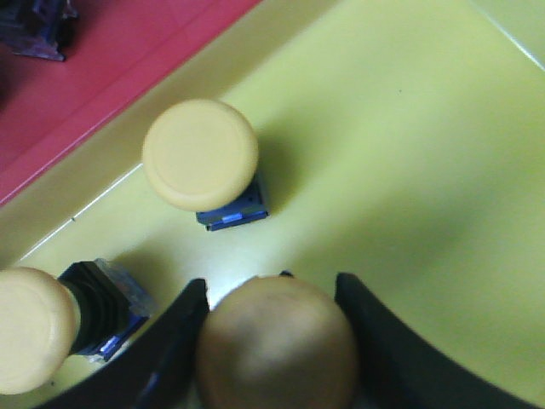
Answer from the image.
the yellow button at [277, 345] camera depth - 8.7 centimeters
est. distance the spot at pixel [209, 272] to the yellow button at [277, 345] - 12.2 centimeters
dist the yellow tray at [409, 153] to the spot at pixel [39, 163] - 17.3 centimeters
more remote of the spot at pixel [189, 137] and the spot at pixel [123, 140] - The spot at pixel [123, 140]
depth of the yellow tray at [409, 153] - 20.5 centimeters
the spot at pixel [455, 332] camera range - 18.6 centimeters
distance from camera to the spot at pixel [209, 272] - 20.4 centimeters
